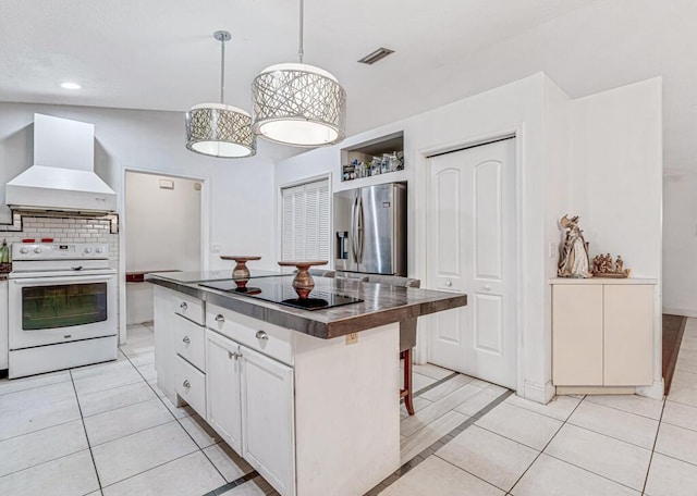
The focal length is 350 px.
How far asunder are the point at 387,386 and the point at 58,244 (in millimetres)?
3787

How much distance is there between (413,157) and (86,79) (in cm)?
300

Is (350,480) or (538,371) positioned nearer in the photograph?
(350,480)

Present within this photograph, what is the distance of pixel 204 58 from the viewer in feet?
9.26

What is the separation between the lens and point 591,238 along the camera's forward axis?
3012 mm

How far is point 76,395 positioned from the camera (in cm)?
280

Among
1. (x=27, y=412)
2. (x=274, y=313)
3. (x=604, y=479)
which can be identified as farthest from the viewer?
(x=27, y=412)

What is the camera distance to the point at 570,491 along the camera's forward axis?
1.68 m

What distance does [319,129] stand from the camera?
205 cm

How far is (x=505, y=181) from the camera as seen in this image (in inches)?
112

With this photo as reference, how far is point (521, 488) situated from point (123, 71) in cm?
402

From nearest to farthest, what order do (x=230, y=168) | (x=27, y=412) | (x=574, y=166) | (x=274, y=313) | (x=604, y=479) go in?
(x=274, y=313) < (x=604, y=479) < (x=27, y=412) < (x=574, y=166) < (x=230, y=168)

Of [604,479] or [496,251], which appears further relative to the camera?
[496,251]

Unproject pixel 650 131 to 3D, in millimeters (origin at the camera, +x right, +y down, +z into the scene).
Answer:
(2335, -905, 2723)

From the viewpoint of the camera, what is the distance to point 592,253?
3006mm

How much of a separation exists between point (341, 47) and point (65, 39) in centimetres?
190

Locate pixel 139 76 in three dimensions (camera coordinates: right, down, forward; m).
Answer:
(-1.85, -1.52, 3.12)

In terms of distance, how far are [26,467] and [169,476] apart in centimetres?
81

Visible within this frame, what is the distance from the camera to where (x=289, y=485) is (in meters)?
1.43

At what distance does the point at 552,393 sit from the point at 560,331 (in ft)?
1.56

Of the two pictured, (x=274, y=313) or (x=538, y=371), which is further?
(x=538, y=371)

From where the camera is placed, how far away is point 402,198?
3506 mm

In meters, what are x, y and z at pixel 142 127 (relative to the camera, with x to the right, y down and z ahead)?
(-2.53, -1.47, 4.31)
